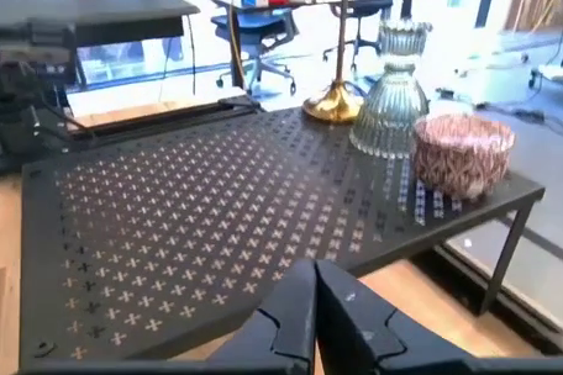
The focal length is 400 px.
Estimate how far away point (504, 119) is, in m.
2.82
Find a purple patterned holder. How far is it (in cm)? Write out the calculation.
Pixel: (464, 142)
Opposite edges: (415, 144), (507, 168)
Size in pixels = √((507 − 415)² + (168 − 144)²) = 95 px
True size ≈ 6.0 cm
Distance = focal length × true size ÷ size in pixels = 400 × 6.0 ÷ 95 = 25.3 cm
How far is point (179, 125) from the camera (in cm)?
67.8
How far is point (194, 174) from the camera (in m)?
0.30
